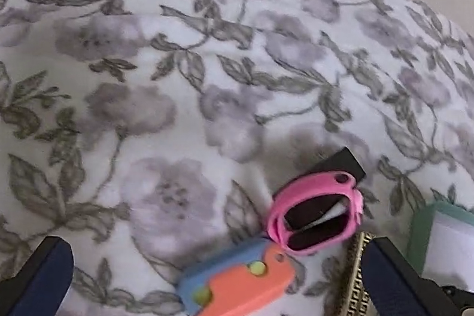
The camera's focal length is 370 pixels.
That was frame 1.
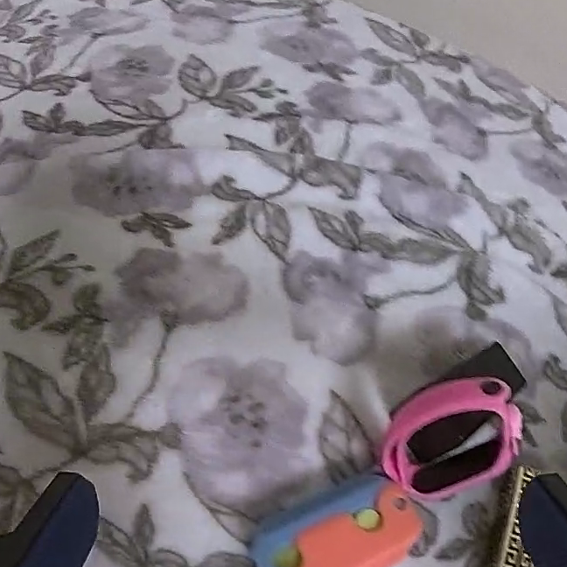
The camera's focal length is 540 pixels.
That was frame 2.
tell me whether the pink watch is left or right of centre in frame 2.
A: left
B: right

B

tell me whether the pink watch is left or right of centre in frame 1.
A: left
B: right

B

